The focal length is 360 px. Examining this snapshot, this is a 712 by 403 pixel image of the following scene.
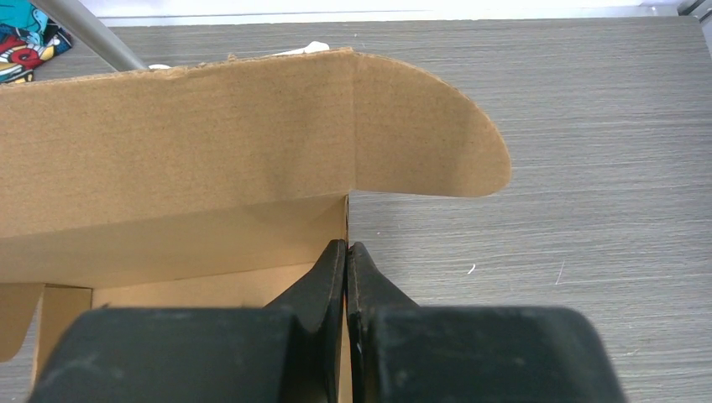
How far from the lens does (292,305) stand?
0.271 ft

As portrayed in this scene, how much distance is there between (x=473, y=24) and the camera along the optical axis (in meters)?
0.449

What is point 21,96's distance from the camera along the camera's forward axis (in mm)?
102

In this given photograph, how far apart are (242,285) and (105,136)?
274 millimetres

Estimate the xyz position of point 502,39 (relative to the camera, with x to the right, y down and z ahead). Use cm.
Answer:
(18.6, -20.6, 44.5)

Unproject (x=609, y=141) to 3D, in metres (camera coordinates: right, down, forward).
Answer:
(0.295, -0.074, 0.412)

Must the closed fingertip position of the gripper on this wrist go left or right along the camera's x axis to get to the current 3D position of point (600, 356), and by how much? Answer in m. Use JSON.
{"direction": "right", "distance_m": 0.025}

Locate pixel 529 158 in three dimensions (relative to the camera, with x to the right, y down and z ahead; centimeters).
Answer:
(19.9, -5.3, 40.4)

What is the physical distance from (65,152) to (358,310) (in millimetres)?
101

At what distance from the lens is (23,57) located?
1.333 ft

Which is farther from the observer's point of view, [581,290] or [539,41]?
[539,41]

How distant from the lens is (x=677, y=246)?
0.382 m

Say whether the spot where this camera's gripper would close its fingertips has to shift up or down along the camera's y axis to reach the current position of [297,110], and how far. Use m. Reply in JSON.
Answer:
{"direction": "up", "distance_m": 0.046}

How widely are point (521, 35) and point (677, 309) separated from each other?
34.8 cm

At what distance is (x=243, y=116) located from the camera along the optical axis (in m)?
0.108

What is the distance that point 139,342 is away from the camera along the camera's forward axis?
0.106 feet

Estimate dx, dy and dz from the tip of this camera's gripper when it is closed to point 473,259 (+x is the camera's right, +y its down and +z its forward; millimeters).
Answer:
(129, 37, 226)

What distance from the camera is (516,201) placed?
391 millimetres

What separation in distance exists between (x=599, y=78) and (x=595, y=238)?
199 mm

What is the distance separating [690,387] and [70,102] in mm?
517

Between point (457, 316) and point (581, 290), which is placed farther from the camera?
point (581, 290)

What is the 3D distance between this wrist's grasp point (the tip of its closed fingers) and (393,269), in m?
0.231

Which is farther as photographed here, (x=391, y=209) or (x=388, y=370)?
(x=391, y=209)

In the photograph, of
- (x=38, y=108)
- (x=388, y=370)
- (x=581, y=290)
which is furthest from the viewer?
(x=581, y=290)

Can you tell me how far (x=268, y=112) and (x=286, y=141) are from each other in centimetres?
1.0

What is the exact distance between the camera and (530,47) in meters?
0.443

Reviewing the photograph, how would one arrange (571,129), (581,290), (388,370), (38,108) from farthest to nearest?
(571,129) → (581,290) → (38,108) → (388,370)
